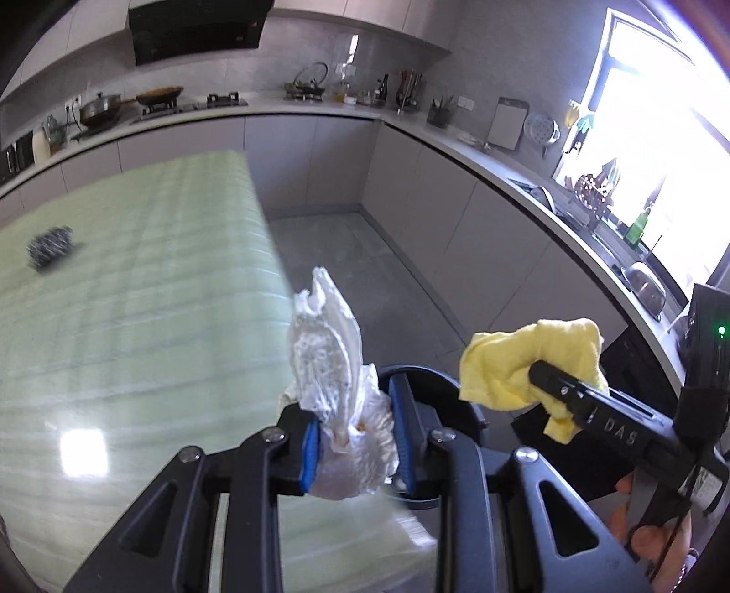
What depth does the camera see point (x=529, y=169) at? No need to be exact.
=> Approximately 43 in
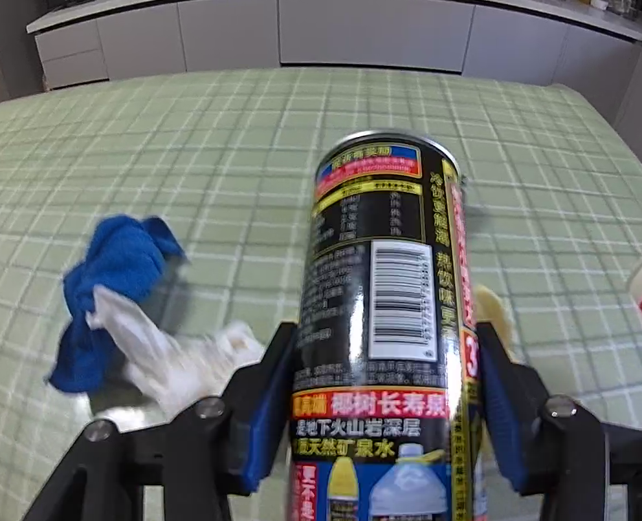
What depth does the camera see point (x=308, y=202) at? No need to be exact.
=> Approximately 11 in
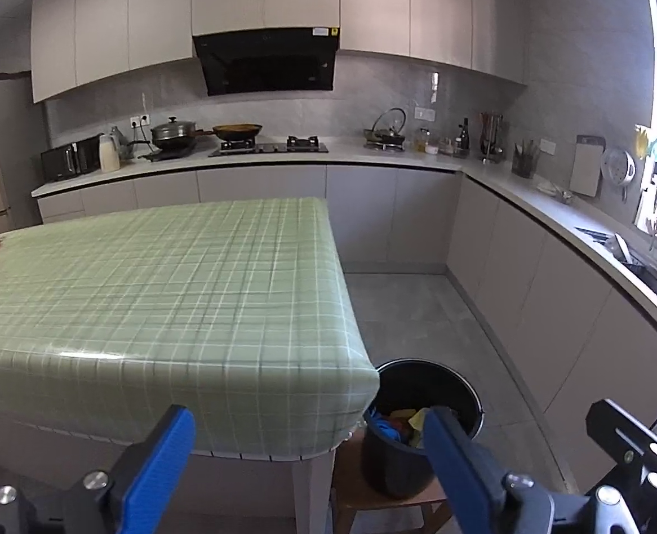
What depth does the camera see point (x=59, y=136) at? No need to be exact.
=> Approximately 73 in
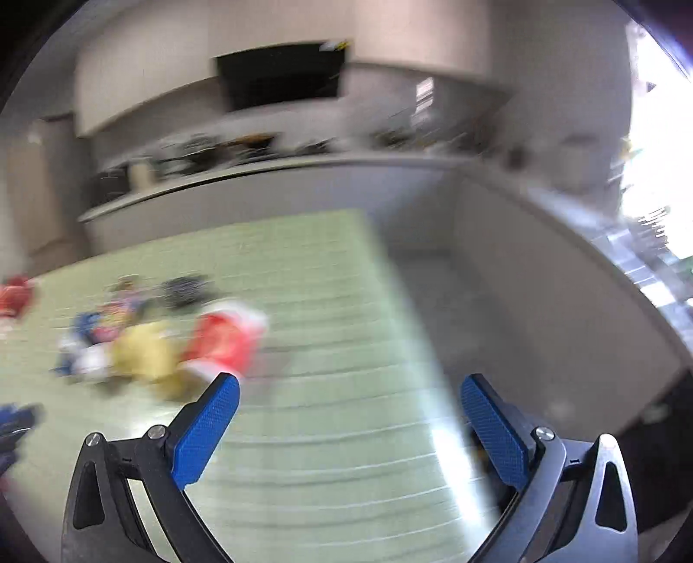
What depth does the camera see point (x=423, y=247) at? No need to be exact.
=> Approximately 70 in
